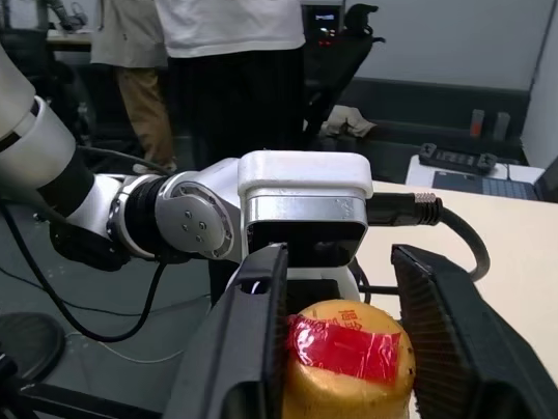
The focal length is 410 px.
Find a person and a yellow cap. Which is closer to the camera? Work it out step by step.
Person: at (231, 29), depth: about 88.0 cm
Yellow cap: at (346, 382), depth: about 7.8 cm
Comparison: 7.8 < 88.0
Closer to the camera: yellow cap
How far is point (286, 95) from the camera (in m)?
0.944
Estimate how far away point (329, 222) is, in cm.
13.0
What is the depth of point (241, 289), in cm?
7.7
